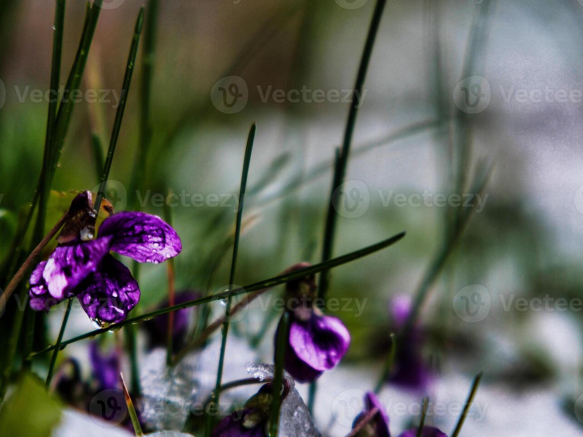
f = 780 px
In real life, the curved grass blade at (108, 163) is about 4.5 centimetres long.
In reality, the purple violet flower at (96, 262) is 1.8 centimetres wide.
In this image, the depth of the curved grass blade at (108, 163) is roughly 9.1 centimetres.
